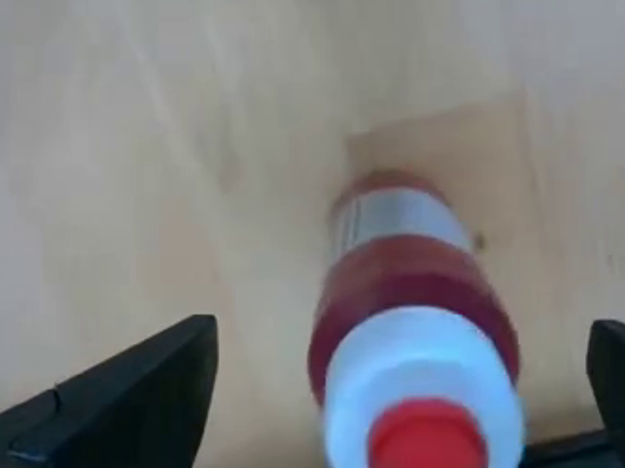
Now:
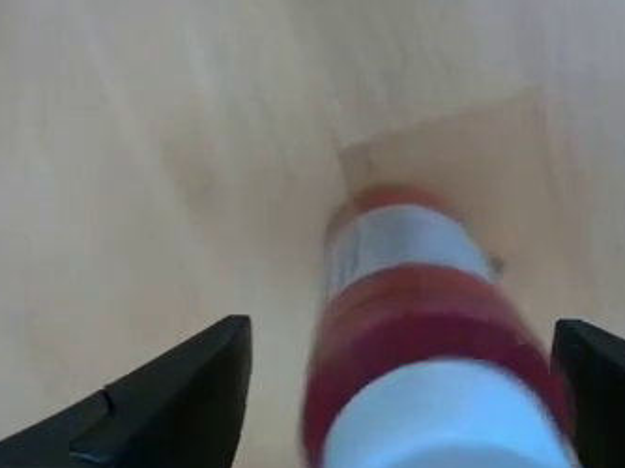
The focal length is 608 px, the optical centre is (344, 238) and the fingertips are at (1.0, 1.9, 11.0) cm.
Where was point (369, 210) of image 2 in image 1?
[369, 192]
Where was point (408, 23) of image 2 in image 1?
[410, 29]
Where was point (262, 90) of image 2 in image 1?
[278, 83]
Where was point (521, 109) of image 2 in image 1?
[506, 109]
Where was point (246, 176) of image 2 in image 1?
[262, 159]
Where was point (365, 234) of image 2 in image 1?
[365, 213]
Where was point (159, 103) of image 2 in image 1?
[187, 92]
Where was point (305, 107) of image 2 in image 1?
[316, 99]
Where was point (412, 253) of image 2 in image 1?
[402, 229]
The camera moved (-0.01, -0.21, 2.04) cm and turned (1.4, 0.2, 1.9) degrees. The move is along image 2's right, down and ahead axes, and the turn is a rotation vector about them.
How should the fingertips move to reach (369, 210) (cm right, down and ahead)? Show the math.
Match in image 1: (369, 192)
Lens distortion: small
With the camera's turn undone = (369, 192) rotated by (-1.4, -0.2, -1.9) degrees = (366, 206)
Shift in y = 206 - 210 = -4 px, too small to triangulate
Depth ~ 13.9 cm
Right of the camera = (x - centre x) * depth / focal length = (369 - 344) * 13.9 / 608 = 0.6 cm
Down from the camera = (y - centre y) * depth / focal length = (210 - 238) * 13.9 / 608 = -0.6 cm
From the fingertips = (right, down, depth) - fingertips = (0.6, -0.6, 13.9) - (1.0, 1.9, 11.0) = (-0.4, -2.5, 2.9) cm
Between the fingers? no
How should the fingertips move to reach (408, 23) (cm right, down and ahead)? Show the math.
Match in image 1: (410, 29)
Lens distortion: small
With the camera's turn undone = (410, 29) rotated by (-1.4, -0.2, -1.9) degrees = (401, 44)
Shift in y = 44 - 23 = 21 px
Pixels from centre = 44 - 238 = -194 px
Depth = (focal length * move down - pixels from centre * move ahead) / shift = (608 * (-0.21) - (-194) * 2.04) / 21 = (-127.68 - (-395.76)) / 21 = 268.08 / 21 = 12.8 cm
Right of the camera = (x - centre x) * depth / focal length = (408 - 344) * 12.8 / 608 = 1.3 cm
Down from the camera = (y - centre y) * depth / focal length = (23 - 238) * 12.8 / 608 = -4.5 cm
From the fingertips = (right, down, depth) - fingertips = (1.3, -4.5, 12.8) - (1.0, 1.9, 11.0) = (0.3, -6.4, 1.8) cm
Between the fingers? no
